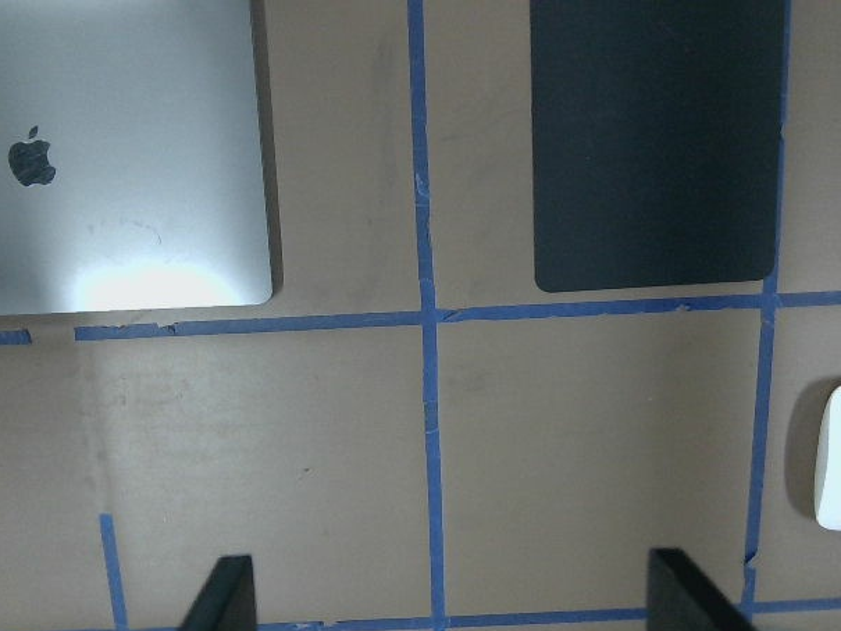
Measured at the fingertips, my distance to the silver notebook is 37.7 cm.
